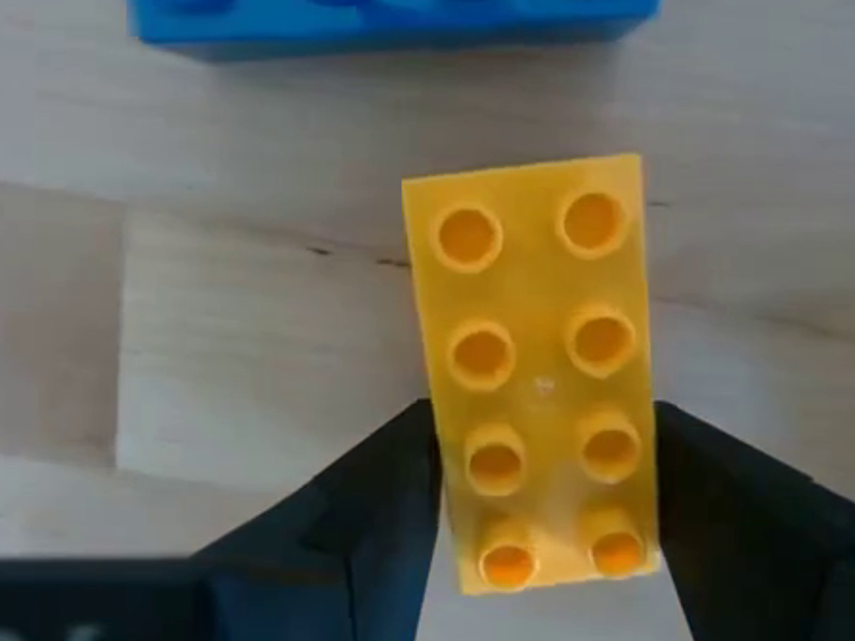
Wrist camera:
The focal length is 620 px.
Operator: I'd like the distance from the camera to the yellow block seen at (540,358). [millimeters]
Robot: around 84 mm
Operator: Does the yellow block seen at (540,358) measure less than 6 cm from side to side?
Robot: yes
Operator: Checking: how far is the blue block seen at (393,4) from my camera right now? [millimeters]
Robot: around 74 mm
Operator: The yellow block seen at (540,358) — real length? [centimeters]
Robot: around 6.0 cm
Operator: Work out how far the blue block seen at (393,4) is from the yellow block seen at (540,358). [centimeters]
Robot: around 4.8 cm
